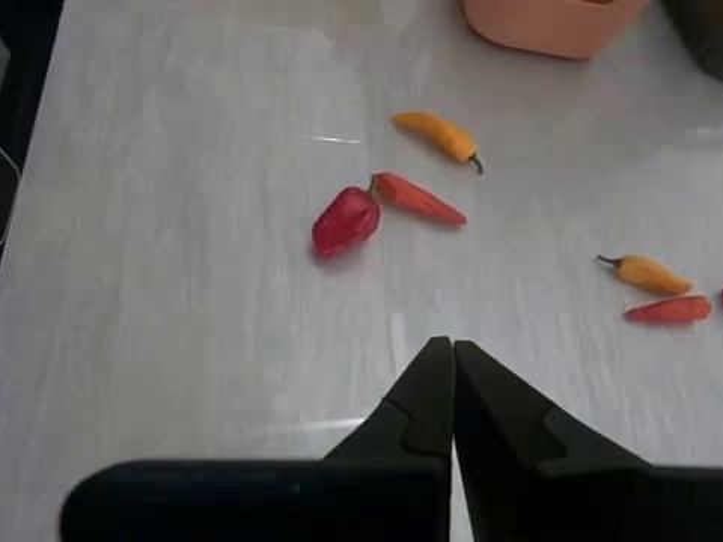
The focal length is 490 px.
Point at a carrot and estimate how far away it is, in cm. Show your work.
Location: (396, 190)
Endpoints: (373, 179), (462, 224)
Apparent span = sqrt((462 - 373)**2 + (224 - 179)**2) = 100 px
Physical span ~ 5.7 cm
Depth = focal length * physical span / apparent span = 490 * 5.7 / 100 = 27.9 cm
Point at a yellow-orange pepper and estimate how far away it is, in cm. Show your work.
Location: (640, 271)
Endpoints: (608, 257), (686, 292)
Apparent span = sqrt((686 - 608)**2 + (292 - 257)**2) = 85 px
Physical span ~ 5.1 cm
Depth = focal length * physical span / apparent span = 490 * 5.1 / 85 = 29.4 cm
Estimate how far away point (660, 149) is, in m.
0.370
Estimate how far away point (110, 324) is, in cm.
21.4
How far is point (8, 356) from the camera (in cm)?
19.8
